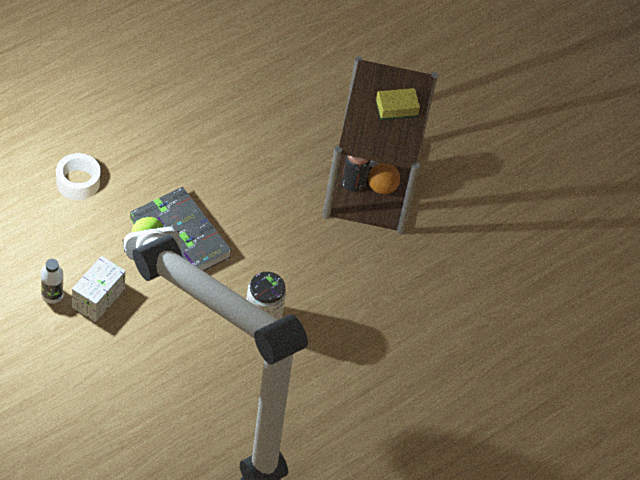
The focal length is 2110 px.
Give the depth of the bottle seen at (52, 282) relative to the camera. Use meters.
4.80 meters.
how far apart the sponge seen at (397, 104) and the book seen at (190, 226)
Use meters.
0.57 meters.
Range to the sponge seen at (397, 104)? Use meters.
4.92 meters.
